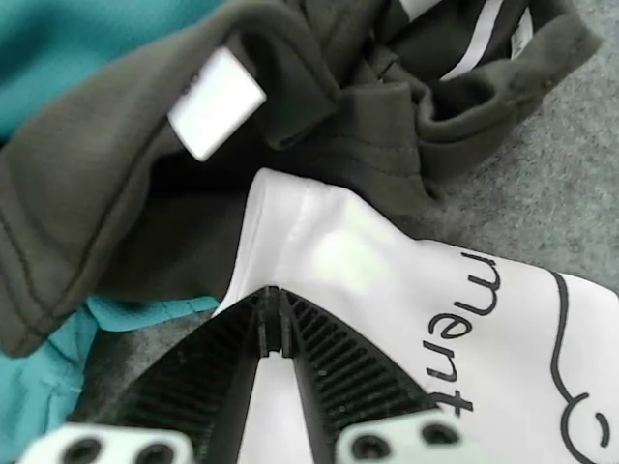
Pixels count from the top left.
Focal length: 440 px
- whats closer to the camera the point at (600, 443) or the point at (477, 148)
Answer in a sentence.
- Comparing how far the point at (600, 443) and the point at (477, 148) are from the camera, the nearer is the point at (477, 148).
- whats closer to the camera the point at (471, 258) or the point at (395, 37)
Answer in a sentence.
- Comparing how far the point at (471, 258) and the point at (395, 37) are from the camera, the nearer is the point at (395, 37).
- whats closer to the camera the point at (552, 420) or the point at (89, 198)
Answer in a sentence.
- Comparing how far the point at (552, 420) and the point at (89, 198) are from the camera, the nearer is the point at (89, 198).
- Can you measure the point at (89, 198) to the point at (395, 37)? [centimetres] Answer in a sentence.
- Measured in 3D, the distance from the point at (89, 198) to the point at (395, 37) is 8.5 cm.
